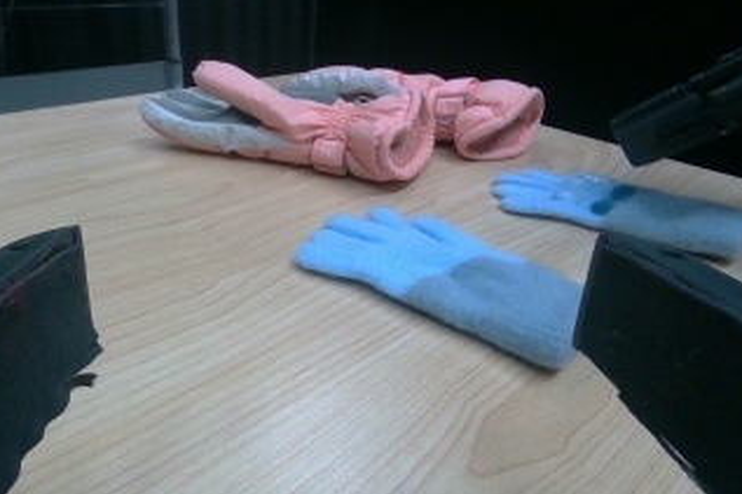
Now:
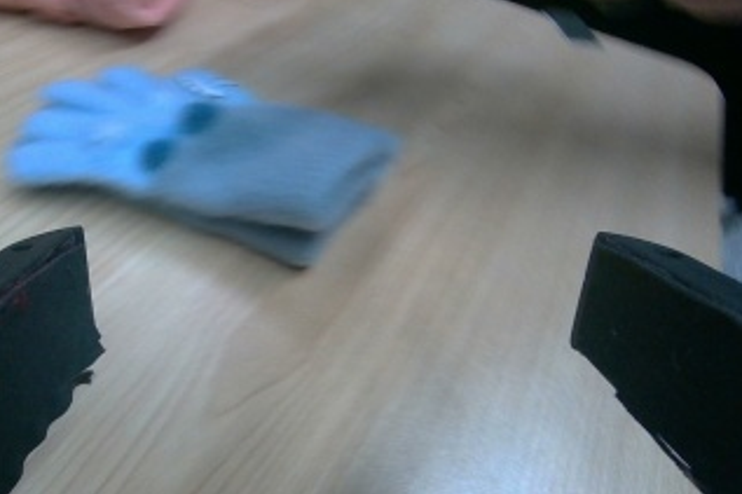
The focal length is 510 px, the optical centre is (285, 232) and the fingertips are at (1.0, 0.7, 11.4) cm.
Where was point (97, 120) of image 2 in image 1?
[372, 236]
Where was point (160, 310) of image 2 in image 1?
[422, 383]
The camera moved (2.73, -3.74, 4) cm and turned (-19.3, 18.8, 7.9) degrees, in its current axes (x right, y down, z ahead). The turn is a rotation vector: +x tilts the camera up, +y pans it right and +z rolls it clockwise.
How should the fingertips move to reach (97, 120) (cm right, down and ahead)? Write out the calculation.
In image 1: (372, 236)
Lens distortion: small
With the camera's turn undone = (372, 236) rotated by (19.3, -18.8, -7.9) degrees = (189, 56)
Shift in x = 189 - 97 = 92 px
Pixels from centre = 189 - 285 = -96 px
Depth = (focal length * move right - pixels from centre * move ahead) / shift = (510 * 2.73 - (-96) * 4) / 92 = (1392.3 - (-384)) / 92 = 1776.3 / 92 = 19.3 cm
Right of the camera = (x - centre x) * depth / focal length = (97 - 285) * 19.3 / 510 = -7.1 cm
Down from the camera = (y - centre y) * depth / focal length = (120 - 232) * 19.3 / 510 = -4.2 cm
Offset = (right, down, depth) - fingertips = (-7.1, -4.2, 19.3) - (1.0, 0.7, 11.4) = (-8.1, -4.9, 7.9) cm
Between the fingers? no
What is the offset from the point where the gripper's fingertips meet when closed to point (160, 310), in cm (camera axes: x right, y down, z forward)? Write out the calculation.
In image 1: (422, 383)
Lens distortion: small
With the camera's turn undone = (422, 383) rotated by (19.3, -18.8, -7.9) degrees = (255, 197)
Shift in y = 197 - 310 = -113 px
Pixels from centre = 197 - 232 = -35 px
Depth = (focal length * move down - pixels from centre * move ahead) / shift = (510 * (-3.74) - (-35) * 4) / (-113) = (-1907.4 - (-140)) / (-113) = -1767.4 / (-113) = 15.6 cm
Right of the camera = (x - centre x) * depth / focal length = (160 - 285) * 15.6 / 510 = -3.8 cm
Down from the camera = (y - centre y) * depth / focal length = (310 - 232) * 15.6 / 510 = 2.4 cm
Offset = (right, down, depth) - fingertips = (-3.8, 2.4, 15.6) - (1.0, 0.7, 11.4) = (-4.8, 1.7, 4.2) cm
Between the fingers? no
